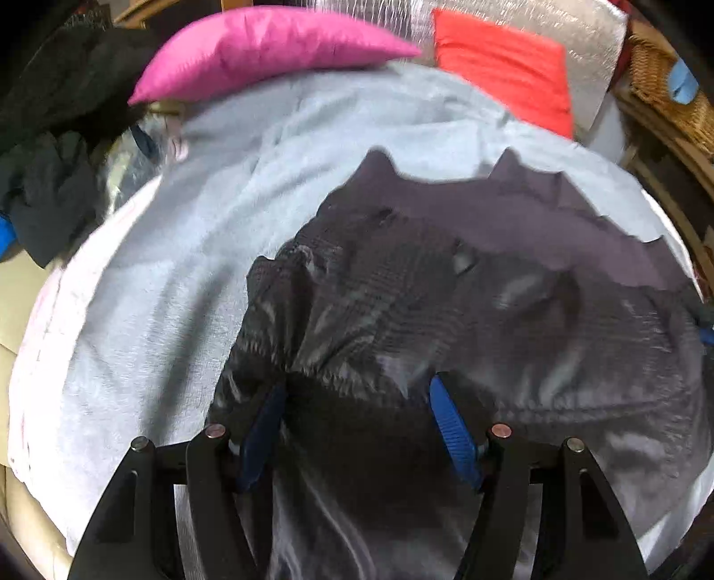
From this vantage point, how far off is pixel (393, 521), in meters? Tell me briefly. Pixel (393, 521) lies at roughly 0.086 metres from the camera.
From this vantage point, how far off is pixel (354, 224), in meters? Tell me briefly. Pixel (354, 224) lies at roughly 0.146 metres from the camera.
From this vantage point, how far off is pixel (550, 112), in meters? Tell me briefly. Pixel (550, 112) lies at roughly 0.402 metres from the camera.
